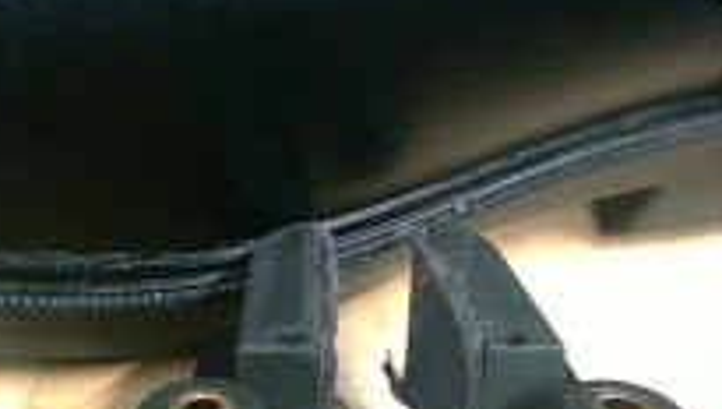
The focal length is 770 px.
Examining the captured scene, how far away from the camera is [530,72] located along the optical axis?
125 millimetres

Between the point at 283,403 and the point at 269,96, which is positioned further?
the point at 269,96

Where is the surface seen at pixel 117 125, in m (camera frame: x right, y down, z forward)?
(-0.034, -0.011, 0.105)

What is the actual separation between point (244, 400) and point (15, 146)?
0.057 meters

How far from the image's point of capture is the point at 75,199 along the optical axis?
9.4 centimetres

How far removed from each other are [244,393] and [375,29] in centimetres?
5.7

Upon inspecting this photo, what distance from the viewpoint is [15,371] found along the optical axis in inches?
4.40

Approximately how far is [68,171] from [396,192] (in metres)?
0.047

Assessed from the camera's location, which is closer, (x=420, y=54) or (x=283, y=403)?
(x=283, y=403)

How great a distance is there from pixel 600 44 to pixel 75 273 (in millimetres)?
88

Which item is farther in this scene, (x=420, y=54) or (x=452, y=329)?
(x=420, y=54)

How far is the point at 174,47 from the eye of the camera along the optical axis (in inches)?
4.01

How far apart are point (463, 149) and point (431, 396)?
0.040 metres

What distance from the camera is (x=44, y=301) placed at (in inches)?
3.71

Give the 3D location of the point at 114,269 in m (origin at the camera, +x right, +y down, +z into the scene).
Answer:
(-0.032, 0.008, 0.097)

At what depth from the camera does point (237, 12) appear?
10.2 centimetres

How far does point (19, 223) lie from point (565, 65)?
86 mm

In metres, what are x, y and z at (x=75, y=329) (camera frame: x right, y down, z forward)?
(-0.038, 0.017, 0.098)

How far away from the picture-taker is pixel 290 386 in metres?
0.075

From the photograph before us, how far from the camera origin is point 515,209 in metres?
0.130

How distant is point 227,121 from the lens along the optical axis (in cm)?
10.8
